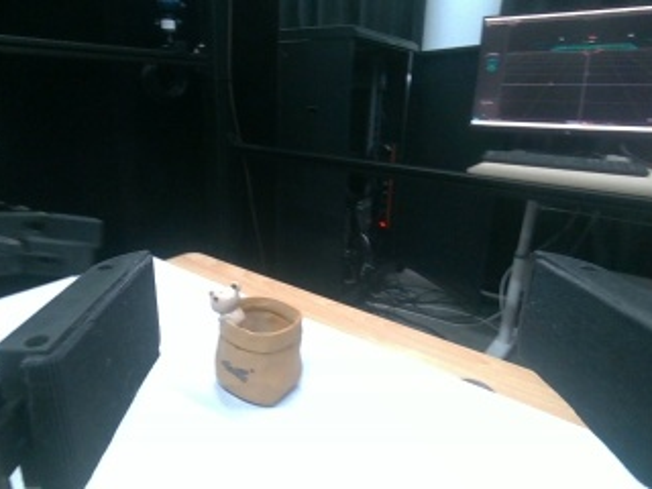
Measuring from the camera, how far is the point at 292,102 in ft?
5.57

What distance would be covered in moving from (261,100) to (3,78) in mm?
734

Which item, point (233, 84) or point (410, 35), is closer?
point (233, 84)

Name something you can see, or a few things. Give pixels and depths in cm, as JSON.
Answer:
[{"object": "lit computer monitor", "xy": [598, 68], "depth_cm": 139.3}]

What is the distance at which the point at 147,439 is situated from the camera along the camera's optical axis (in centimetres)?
35.1

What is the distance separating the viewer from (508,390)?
47.6 centimetres

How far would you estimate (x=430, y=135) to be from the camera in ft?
6.98

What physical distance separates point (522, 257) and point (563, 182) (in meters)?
0.49

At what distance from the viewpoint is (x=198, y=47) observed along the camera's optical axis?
1.43m

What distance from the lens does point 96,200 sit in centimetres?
130.3

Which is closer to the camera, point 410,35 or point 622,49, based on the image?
point 622,49

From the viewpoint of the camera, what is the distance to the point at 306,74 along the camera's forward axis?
5.393ft

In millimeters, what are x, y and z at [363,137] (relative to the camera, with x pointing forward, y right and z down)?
(2212, 181, -529)

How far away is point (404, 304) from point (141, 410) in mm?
1820

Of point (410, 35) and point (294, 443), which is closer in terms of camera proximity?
point (294, 443)

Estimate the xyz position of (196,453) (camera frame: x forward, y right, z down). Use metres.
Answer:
(0.342, -0.103, 0.165)

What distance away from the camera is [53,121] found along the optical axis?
1161mm

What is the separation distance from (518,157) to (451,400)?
119.2cm
